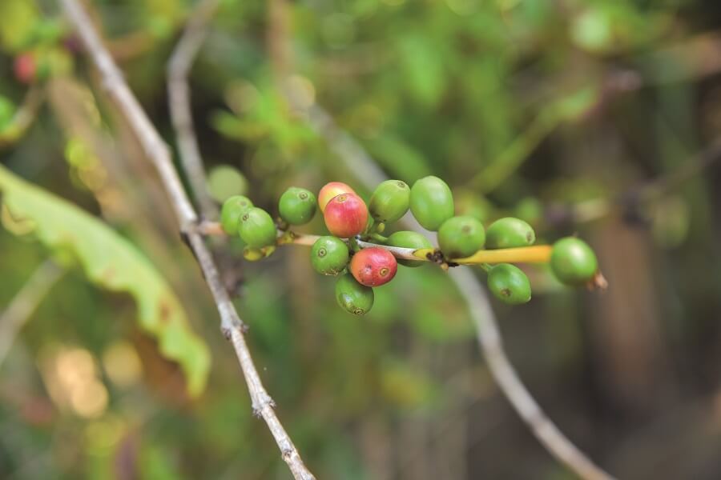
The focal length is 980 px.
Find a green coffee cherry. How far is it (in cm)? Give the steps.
Location: (431, 202)
Endpoints: (428, 177), (434, 230)
Size in pixels = √((434 - 428)² + (230 - 177)²) = 53 px
Real size ≈ 1.5 cm
Distance = focal length · real size / size in pixels = 980 · 1.5 / 53 = 27.7 cm
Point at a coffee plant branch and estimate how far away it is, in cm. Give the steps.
Location: (414, 253)
Endpoints: (198, 229), (546, 260)
Size in pixels = √((546 - 198)² + (260 - 229)²) = 349 px
Real size ≈ 9.4 cm
Distance = focal length · real size / size in pixels = 980 · 9.4 / 349 = 26.4 cm
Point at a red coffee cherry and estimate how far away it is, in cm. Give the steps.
Location: (373, 266)
Endpoints: (350, 267), (397, 266)
Size in pixels = √((397 - 350)² + (267 - 266)²) = 47 px
Real size ≈ 1.3 cm
Distance = focal length · real size / size in pixels = 980 · 1.3 / 47 = 27.1 cm
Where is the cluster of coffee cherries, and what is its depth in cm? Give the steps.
Location: (375, 224)
Endpoints: (221, 218), (596, 262)
Size in pixels = √((596 - 221)² + (262 - 218)²) = 378 px
Real size ≈ 10.5 cm
Distance = focal length · real size / size in pixels = 980 · 10.5 / 378 = 27.2 cm
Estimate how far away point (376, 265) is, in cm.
26.2
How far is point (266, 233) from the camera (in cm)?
28.8
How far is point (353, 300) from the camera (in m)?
0.27
